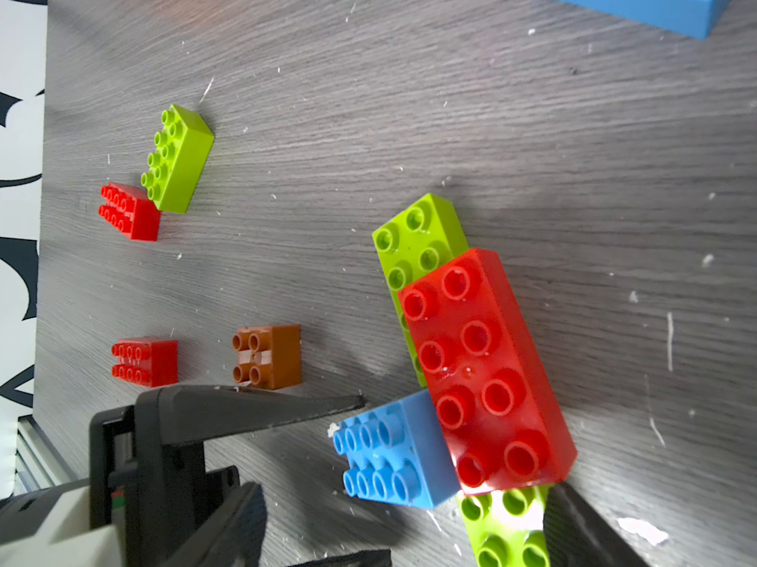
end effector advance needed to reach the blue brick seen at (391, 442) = 25 millimeters
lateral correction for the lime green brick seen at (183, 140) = Left
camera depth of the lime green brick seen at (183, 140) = 260 millimeters
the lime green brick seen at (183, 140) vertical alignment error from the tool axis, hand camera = Up: 56 millimeters
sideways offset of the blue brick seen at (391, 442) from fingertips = Left: 7 millimeters
